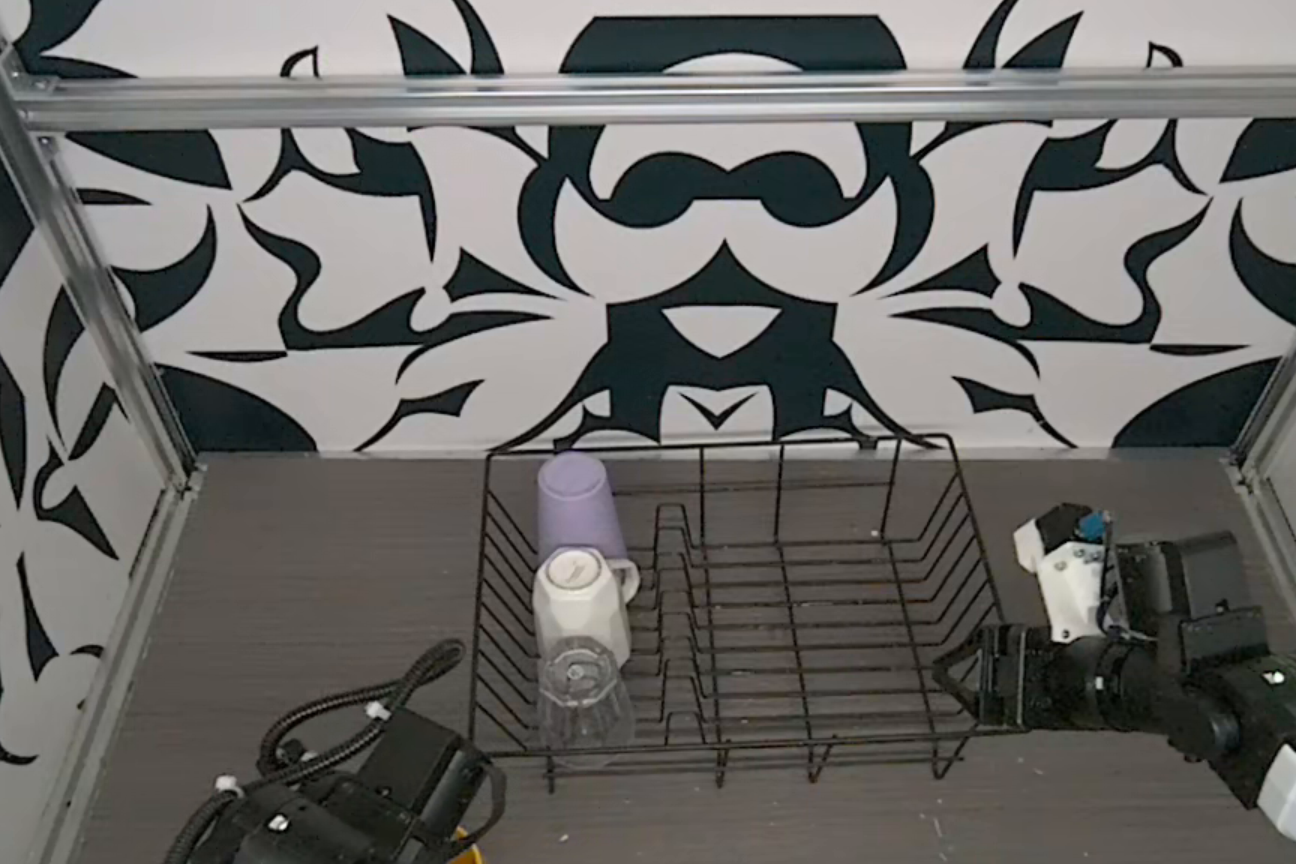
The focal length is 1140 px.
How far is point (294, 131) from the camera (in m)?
0.992
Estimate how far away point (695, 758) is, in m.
0.975
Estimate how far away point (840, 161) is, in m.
1.028
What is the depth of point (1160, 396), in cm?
121.7
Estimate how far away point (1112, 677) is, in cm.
67.8
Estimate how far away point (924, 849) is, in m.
0.950
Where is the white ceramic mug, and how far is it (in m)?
(575, 590), 0.951 m
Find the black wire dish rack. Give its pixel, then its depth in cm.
(798, 605), 108.0 cm
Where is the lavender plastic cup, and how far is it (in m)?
(576, 492), 0.996 m
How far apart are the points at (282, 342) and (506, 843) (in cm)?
57.6
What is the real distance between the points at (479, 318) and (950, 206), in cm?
47.0
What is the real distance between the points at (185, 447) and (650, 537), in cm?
56.1
